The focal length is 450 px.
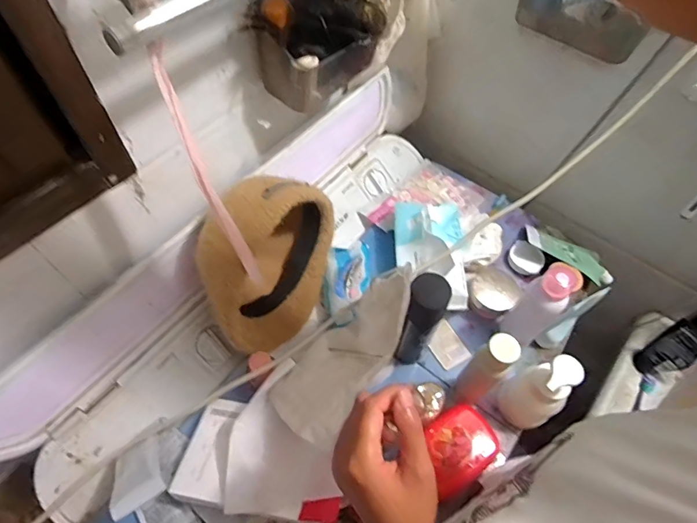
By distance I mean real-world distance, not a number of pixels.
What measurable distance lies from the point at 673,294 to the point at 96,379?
0.997 metres

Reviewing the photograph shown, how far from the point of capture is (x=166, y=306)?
62.4 centimetres

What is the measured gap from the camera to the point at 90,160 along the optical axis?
0.480 m

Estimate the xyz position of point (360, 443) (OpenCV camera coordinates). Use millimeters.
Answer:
(9, 136, 334)

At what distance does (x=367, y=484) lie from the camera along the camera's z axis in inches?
12.78

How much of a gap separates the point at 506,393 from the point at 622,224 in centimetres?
38.8

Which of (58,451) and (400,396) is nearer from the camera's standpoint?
(400,396)

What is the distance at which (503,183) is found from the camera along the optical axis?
3.098 feet

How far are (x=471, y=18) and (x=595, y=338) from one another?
77.0cm

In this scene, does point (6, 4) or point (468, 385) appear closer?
point (6, 4)

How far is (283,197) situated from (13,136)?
278 millimetres

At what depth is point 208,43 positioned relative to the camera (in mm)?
512

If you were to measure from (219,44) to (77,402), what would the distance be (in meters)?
0.480

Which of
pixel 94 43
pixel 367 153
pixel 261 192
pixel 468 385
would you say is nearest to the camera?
pixel 94 43

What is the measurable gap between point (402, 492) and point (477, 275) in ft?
1.572

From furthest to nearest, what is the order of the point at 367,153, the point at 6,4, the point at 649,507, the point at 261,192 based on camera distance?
the point at 367,153 > the point at 261,192 > the point at 6,4 > the point at 649,507

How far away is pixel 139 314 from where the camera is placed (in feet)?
2.003

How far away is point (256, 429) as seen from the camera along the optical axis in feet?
1.813

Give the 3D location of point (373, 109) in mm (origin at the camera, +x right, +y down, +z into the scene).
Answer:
(47, -284, 836)

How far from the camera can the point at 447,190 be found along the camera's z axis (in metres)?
0.842

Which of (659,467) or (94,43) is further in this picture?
(94,43)

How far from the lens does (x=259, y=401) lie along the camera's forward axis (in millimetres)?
565

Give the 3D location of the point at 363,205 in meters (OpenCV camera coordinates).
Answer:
(0.028, -0.106, 0.841)
